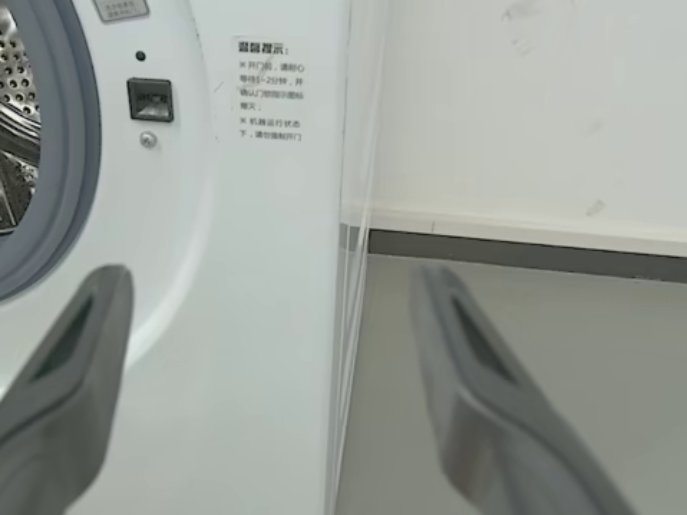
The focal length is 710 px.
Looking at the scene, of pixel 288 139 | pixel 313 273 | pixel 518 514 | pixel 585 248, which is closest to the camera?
pixel 518 514

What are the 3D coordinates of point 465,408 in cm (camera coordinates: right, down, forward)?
(1.5, 1.8, 8.9)

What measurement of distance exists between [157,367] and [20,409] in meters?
0.361

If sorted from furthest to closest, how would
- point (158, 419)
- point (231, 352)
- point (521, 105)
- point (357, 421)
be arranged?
point (521, 105)
point (357, 421)
point (158, 419)
point (231, 352)

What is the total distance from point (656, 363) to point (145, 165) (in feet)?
2.494

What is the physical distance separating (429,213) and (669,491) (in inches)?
18.29

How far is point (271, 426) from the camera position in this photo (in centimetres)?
44.8

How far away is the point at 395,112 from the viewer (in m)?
0.965

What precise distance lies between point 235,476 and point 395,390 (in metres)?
0.405

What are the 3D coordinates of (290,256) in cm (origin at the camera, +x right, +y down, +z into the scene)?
(-2.9, -0.1, 36.9)

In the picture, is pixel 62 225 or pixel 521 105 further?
pixel 521 105

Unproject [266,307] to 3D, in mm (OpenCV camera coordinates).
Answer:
(-44, 27, 391)

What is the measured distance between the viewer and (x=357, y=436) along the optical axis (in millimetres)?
798

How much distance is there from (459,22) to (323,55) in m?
0.635

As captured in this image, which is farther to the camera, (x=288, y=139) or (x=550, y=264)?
(x=550, y=264)

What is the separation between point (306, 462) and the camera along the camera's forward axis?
0.465m

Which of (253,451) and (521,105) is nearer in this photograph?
(253,451)

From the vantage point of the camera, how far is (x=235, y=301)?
1.285 feet

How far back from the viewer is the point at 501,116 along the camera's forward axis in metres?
0.952

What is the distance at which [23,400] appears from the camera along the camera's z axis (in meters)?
0.081

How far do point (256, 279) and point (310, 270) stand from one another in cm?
3.1

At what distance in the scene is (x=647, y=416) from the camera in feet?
2.785

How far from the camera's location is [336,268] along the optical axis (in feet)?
1.240
